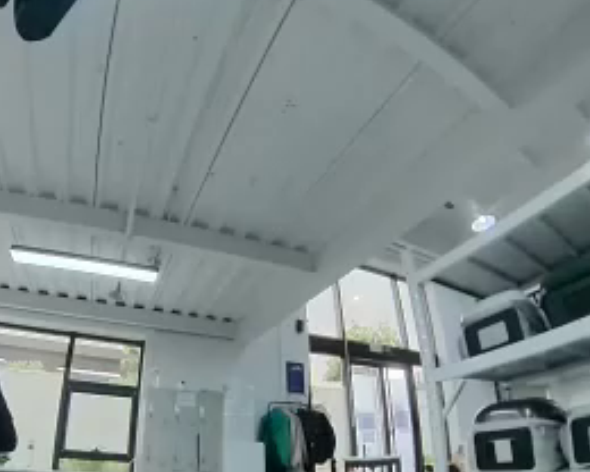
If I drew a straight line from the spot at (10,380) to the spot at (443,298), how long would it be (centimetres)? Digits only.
622.7
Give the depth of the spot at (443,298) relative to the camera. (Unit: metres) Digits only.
5.608
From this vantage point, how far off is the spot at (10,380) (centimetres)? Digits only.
255.3
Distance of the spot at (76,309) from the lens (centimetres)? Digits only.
308.6
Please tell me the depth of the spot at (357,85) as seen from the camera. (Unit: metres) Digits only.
1.785
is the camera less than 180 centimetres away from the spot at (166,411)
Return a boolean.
False
